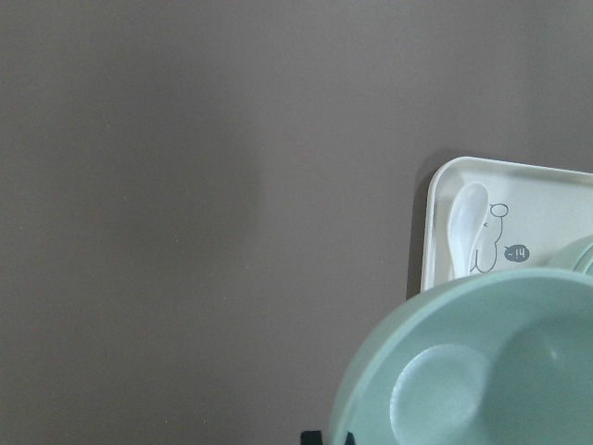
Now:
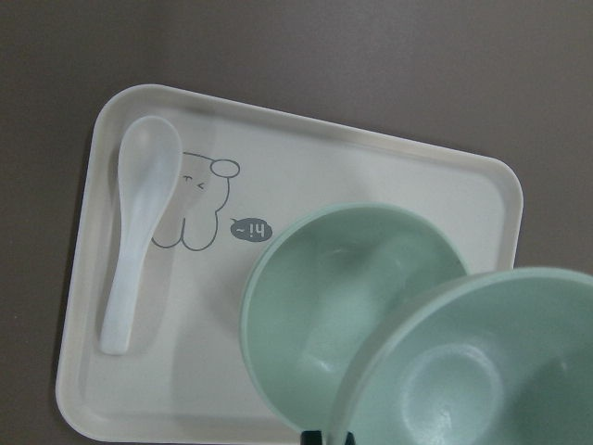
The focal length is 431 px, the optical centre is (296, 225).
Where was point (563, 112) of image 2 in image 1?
out of view
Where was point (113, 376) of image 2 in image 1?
hidden
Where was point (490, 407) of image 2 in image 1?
out of view
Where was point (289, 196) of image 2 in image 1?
[538, 226]
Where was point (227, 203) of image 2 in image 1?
[501, 235]
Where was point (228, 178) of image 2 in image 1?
[501, 217]
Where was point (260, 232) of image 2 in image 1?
[522, 254]
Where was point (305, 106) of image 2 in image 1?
[544, 158]
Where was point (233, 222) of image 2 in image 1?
[506, 248]
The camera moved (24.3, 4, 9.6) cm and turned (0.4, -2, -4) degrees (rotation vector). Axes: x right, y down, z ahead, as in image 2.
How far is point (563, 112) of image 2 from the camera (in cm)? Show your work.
In image 1: out of view, so can't triangulate
Depth ≈ 35.5 cm
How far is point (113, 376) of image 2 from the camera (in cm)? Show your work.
In image 1: hidden, so can't triangulate
Depth ≈ 27.4 cm
